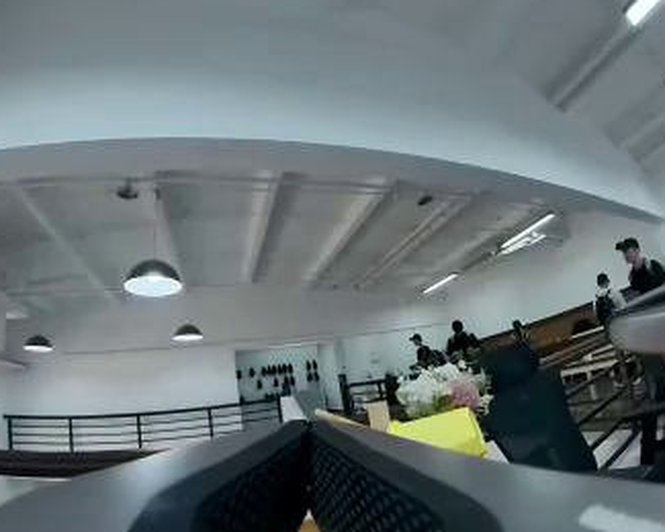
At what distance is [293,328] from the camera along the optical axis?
655.9 cm

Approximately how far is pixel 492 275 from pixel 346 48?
6.060 meters

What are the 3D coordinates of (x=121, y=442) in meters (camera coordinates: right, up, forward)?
(-4.061, -3.484, 4.697)

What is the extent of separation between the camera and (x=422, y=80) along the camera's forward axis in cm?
196.2

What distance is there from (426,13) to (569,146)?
1.844 metres

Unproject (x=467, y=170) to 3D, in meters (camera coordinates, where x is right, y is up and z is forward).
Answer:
(0.813, 0.570, 1.754)

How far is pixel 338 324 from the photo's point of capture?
22.820 ft

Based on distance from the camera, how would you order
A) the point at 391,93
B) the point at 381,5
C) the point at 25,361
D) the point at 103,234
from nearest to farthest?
the point at 391,93, the point at 381,5, the point at 103,234, the point at 25,361

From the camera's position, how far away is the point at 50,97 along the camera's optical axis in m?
0.995

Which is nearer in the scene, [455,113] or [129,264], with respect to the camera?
[455,113]

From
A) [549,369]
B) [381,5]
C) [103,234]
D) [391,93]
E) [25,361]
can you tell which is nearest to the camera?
[549,369]

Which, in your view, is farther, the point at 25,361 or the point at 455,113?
the point at 25,361

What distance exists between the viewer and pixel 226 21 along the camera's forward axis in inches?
62.35

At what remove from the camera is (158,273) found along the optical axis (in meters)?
2.356

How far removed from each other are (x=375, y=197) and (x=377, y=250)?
6.595 ft

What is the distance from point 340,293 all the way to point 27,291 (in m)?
6.587

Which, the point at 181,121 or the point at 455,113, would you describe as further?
the point at 455,113

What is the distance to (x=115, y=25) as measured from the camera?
129.9cm

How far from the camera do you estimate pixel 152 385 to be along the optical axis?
5330 millimetres

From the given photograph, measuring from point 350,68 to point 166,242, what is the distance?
11.607 ft

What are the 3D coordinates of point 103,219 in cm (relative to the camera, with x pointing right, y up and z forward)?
(-301.0, 63.1, 342.6)

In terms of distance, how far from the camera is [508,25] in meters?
2.213

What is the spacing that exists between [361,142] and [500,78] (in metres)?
2.262
